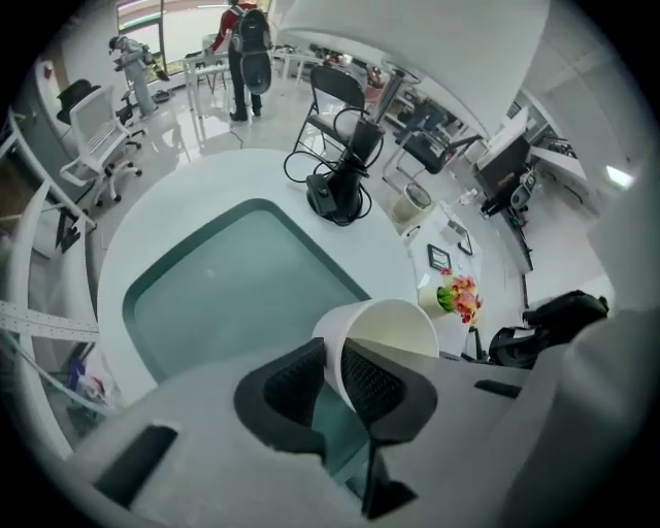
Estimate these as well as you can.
the surface at column 403, row 230 rearward offset from the surface at column 339, row 343 - 1147 millimetres.
farther from camera (the surface at column 449, row 162 vs the surface at column 291, row 298) - The surface at column 449, row 162.
the surface at column 396, row 122 camera range - 2400 millimetres.
the surface at column 341, row 180 observed depth - 202 millimetres.
viewer distance to the surface at column 299, row 204 - 226 millimetres.
